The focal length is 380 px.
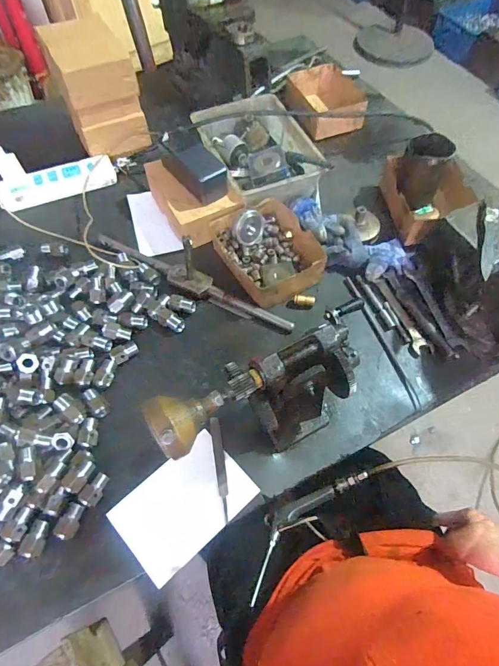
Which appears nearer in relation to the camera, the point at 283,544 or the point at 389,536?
the point at 389,536

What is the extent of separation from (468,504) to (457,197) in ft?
2.641

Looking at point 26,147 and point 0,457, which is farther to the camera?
point 26,147

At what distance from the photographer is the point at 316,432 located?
19.88 inches

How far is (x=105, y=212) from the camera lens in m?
0.738

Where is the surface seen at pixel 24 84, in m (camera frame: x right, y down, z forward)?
(-1.004, -1.092, 1.823)

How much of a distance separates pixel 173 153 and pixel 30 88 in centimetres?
168.4

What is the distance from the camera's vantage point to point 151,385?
1.782 feet

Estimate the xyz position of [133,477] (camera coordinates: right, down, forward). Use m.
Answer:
(-0.151, 0.190, 0.480)

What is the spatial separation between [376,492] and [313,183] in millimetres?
550

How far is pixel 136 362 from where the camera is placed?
55.8 cm

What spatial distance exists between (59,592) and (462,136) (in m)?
2.682

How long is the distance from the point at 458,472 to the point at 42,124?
2328mm

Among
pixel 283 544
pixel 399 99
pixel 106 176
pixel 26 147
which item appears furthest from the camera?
pixel 399 99

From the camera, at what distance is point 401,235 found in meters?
0.690

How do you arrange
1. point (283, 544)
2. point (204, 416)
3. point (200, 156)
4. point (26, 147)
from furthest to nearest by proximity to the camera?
point (26, 147) → point (200, 156) → point (283, 544) → point (204, 416)

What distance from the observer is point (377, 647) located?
22.8 centimetres

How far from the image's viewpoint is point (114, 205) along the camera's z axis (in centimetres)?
75.2

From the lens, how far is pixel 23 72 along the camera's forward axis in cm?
180.8

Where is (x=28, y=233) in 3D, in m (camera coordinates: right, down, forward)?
(-0.376, -0.165, 0.671)

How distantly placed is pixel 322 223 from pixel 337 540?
490 mm

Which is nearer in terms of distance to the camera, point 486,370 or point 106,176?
point 486,370

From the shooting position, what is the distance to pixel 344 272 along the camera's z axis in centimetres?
63.8
